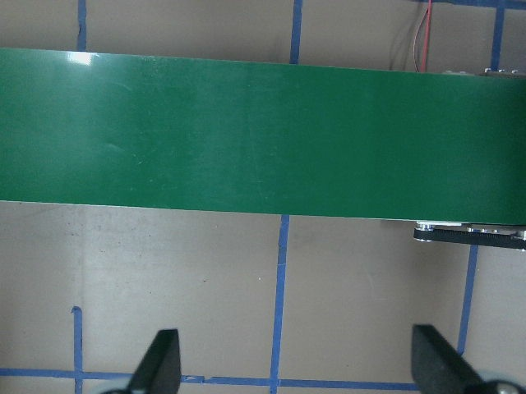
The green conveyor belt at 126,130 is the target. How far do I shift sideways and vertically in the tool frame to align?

left by 14.8 centimetres and up by 9.8 centimetres

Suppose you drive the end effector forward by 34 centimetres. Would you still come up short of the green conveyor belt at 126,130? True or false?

false

